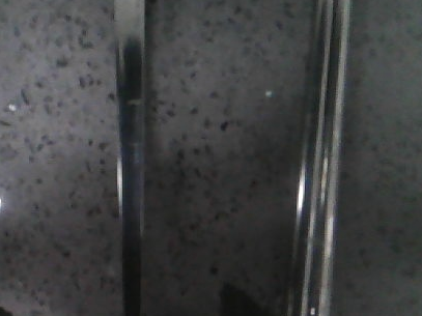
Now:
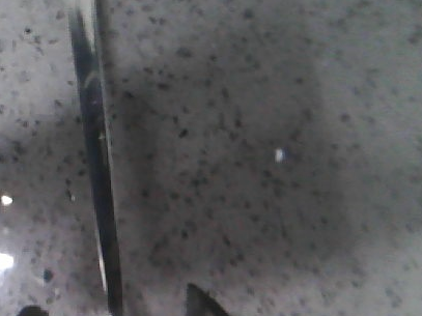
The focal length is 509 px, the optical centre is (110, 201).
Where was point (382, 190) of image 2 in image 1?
out of view
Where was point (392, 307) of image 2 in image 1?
out of view
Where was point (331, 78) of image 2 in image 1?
out of view
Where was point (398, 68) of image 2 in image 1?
out of view
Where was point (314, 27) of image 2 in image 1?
out of view
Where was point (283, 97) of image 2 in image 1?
out of view
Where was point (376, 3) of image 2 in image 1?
out of view
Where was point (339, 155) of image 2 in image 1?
out of view
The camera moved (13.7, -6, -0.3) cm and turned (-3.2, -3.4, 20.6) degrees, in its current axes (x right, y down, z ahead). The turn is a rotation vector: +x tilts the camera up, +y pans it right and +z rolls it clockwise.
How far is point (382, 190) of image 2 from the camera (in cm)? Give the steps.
In image 1: out of view, so can't triangulate
Depth by eye ≈ 14.6 cm
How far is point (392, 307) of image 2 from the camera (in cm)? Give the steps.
In image 1: out of view, so can't triangulate
Depth by eye ≈ 15.5 cm
